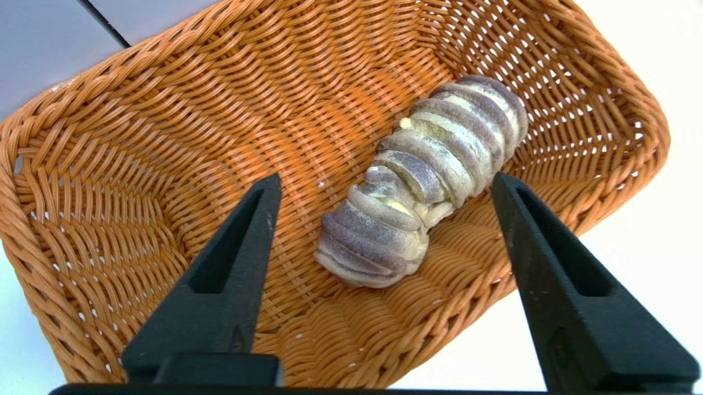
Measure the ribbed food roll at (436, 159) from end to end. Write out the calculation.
Real span ≈ 15.5 cm
Opposite edges: (338, 277), (500, 83)
Span in the image = √((500 - 338)² + (277 - 83)²) = 253 px
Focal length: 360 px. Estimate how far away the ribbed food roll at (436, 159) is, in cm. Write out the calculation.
Depth = focal length × real span / span in the image = 360 × 15.5 / 253 = 22.1 cm
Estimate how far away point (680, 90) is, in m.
0.279
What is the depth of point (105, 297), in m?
0.173
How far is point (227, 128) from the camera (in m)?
0.238
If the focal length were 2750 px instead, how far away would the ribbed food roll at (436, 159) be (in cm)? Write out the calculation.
Depth = focal length × real span / span in the image = 2750 × 15.5 / 253 = 168.5 cm
